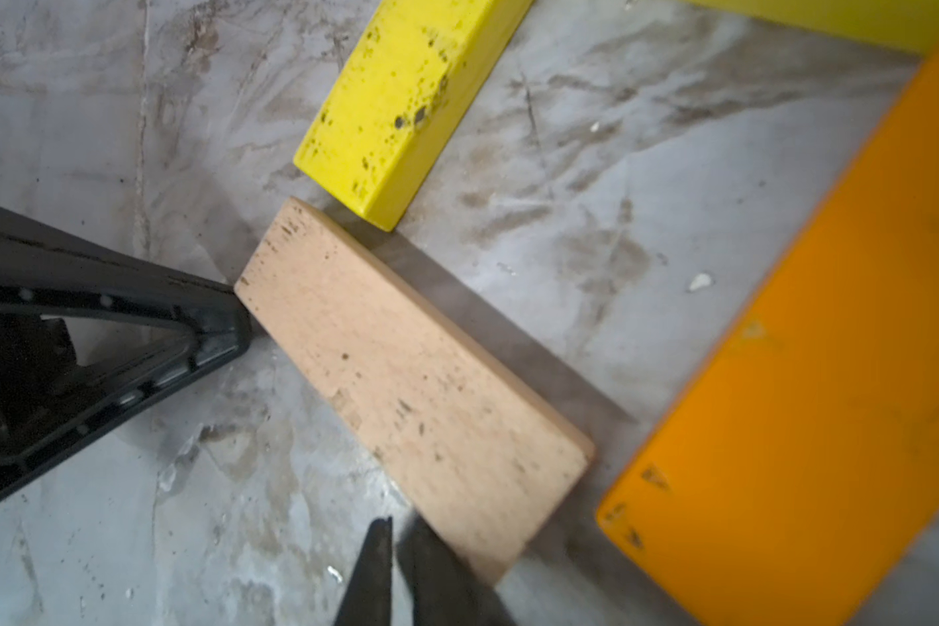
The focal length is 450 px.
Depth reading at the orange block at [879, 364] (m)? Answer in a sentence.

The orange block at [879, 364] sits about 0.059 metres away.

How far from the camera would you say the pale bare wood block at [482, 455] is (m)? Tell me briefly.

About 0.081 metres from the camera.

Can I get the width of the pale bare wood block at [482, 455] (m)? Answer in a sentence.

It's about 0.030 metres across.

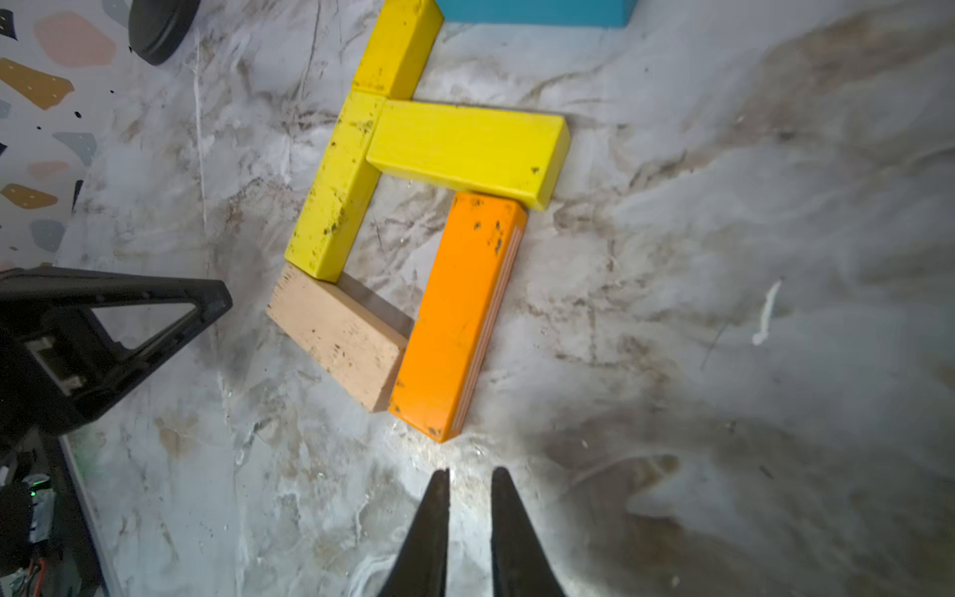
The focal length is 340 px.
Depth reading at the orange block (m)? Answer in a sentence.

The orange block sits about 0.126 metres away.

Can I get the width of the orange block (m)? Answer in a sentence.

It's about 0.030 metres across.

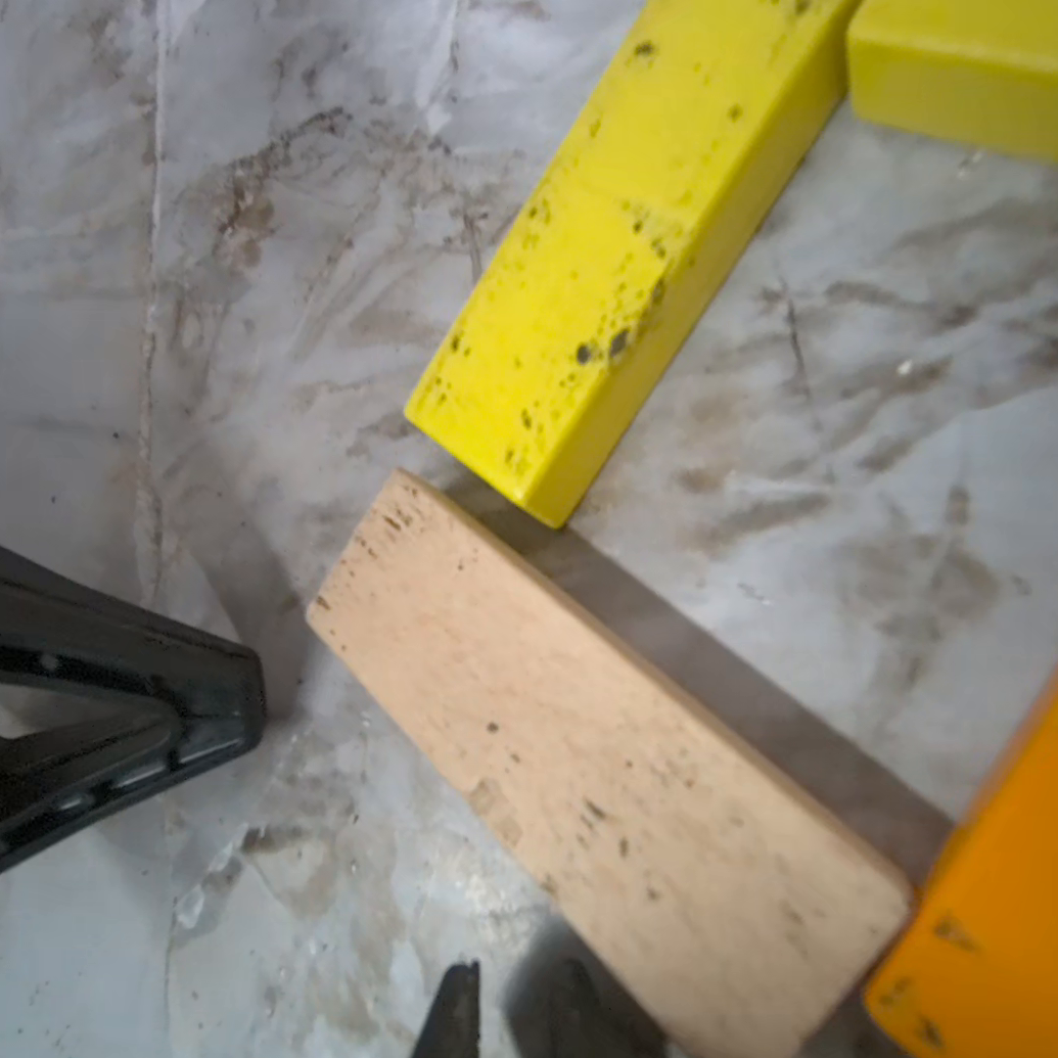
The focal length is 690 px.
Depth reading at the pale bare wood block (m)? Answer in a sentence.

The pale bare wood block sits about 0.079 metres away.

